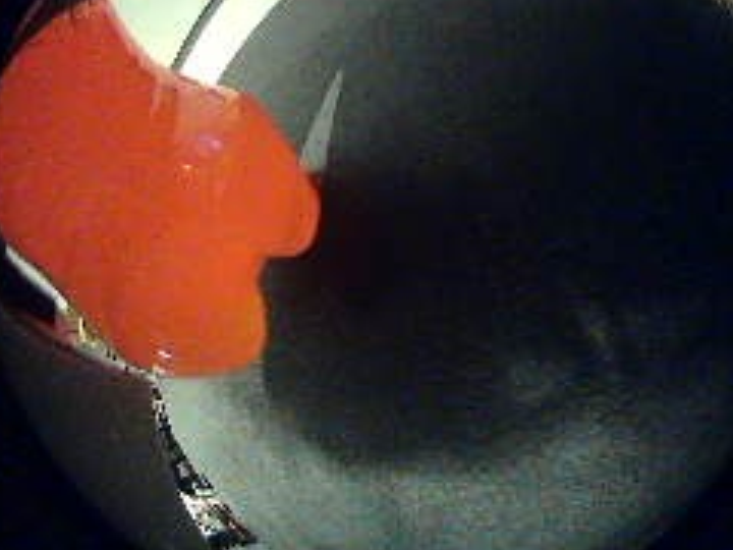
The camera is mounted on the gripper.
Compare the depth of the spot at (487,322) and the spot at (319,44). Which is farther?
spot at (319,44)

i need the depth for the spot at (395,111)
Report lengths in cm.
5.4

please estimate depth for the spot at (380,16)
Report lengths in cm.
6.1

